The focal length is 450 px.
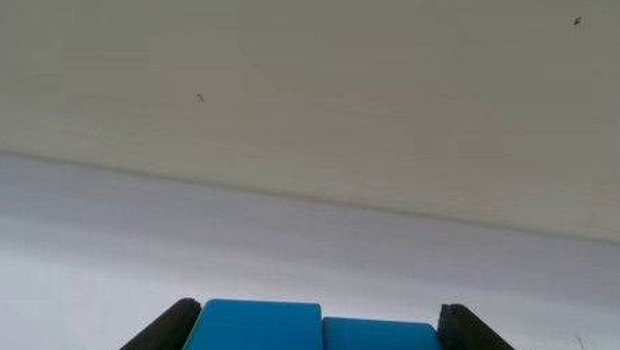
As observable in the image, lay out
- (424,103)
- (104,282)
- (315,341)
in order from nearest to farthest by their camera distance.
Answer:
1. (315,341)
2. (104,282)
3. (424,103)

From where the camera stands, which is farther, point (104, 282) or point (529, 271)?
point (529, 271)

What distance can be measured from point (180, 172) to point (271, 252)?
64 mm

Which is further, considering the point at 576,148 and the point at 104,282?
the point at 576,148

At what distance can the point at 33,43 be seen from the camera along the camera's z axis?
19.5 cm

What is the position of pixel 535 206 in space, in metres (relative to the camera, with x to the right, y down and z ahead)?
(0.112, 0.016, 0.220)

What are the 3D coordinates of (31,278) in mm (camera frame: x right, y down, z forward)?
(-104, 39, 171)

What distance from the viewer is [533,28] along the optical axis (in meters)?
0.182

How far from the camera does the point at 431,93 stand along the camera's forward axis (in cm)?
19.6

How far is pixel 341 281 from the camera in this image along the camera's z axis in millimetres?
187

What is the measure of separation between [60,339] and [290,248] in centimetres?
9.2

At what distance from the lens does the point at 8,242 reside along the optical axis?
0.610 ft

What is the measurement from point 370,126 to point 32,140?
0.163 metres

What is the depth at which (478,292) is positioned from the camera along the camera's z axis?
19.1cm

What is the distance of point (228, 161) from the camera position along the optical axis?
0.218 meters

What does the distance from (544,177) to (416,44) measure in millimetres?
91

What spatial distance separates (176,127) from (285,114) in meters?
0.052

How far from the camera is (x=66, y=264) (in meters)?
0.179

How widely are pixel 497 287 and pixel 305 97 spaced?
0.388 ft

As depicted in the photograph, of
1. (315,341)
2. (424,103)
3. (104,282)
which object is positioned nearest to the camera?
(315,341)

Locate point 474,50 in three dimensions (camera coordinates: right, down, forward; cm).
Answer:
(6.9, -5.2, 18.7)

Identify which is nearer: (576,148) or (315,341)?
(315,341)

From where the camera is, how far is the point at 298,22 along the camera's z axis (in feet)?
0.604
